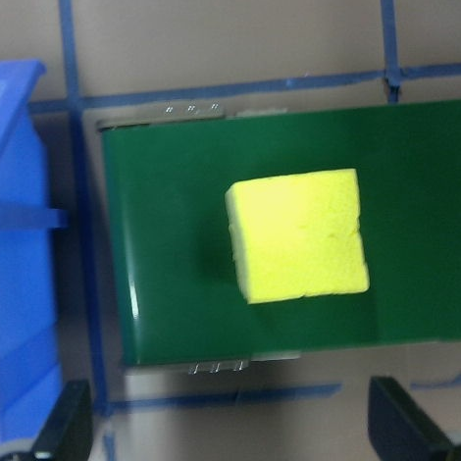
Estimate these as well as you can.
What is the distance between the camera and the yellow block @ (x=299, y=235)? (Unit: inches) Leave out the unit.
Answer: 10.1
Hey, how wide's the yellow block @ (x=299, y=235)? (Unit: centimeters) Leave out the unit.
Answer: 7.3
